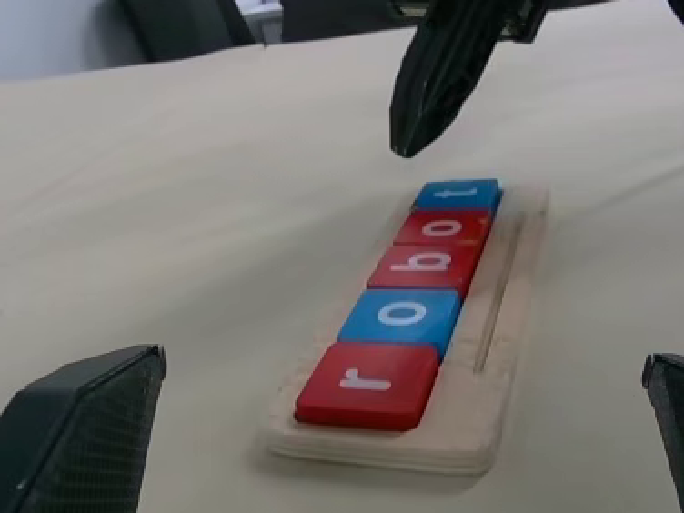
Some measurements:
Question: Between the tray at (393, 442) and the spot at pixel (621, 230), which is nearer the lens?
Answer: The tray at (393, 442), by the look of it.

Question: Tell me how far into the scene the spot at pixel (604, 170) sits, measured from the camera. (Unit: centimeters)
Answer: That's 34.4cm.

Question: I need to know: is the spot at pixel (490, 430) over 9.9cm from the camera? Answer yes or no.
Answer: Yes.

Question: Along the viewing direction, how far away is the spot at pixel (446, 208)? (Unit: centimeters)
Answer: Its depth is about 29.9cm.

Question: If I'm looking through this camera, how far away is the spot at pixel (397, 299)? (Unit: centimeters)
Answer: Roughly 23.6cm.

